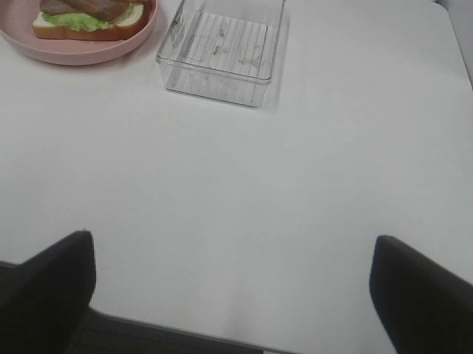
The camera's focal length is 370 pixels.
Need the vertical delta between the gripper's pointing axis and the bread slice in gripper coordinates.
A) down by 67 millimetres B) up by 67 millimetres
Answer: B
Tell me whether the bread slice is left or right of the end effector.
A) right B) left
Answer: B
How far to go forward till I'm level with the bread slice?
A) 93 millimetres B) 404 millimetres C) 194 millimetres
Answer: B
